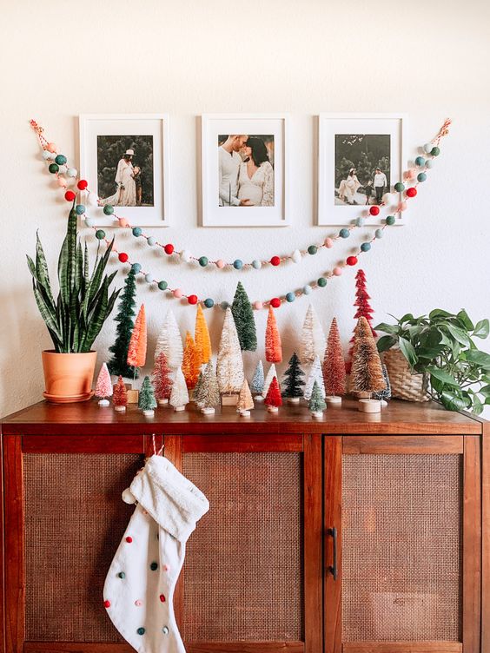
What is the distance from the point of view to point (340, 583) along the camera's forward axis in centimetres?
137

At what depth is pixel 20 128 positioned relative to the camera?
1.80 metres

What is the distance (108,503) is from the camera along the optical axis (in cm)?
139

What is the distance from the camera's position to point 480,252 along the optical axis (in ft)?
5.95

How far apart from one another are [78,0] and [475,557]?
230 centimetres

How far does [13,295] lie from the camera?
182 cm

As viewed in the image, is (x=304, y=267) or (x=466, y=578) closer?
(x=466, y=578)

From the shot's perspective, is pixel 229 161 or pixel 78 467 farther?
pixel 229 161

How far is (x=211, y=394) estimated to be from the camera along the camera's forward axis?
150 centimetres

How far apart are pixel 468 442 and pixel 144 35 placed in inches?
70.3

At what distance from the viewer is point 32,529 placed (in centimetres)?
139

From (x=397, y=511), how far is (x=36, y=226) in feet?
5.18

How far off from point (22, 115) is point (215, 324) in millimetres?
1061

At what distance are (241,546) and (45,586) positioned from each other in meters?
0.58

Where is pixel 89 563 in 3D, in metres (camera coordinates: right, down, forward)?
(-0.45, 0.69, 1.39)

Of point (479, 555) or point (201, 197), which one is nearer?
point (479, 555)

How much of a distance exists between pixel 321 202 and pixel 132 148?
0.73 meters

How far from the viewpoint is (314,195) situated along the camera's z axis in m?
1.80

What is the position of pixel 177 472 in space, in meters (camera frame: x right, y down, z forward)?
(-0.19, 0.41, 1.36)

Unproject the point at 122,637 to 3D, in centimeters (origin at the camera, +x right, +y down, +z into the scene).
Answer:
(-36, 91, 140)

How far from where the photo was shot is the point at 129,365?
1.71 metres
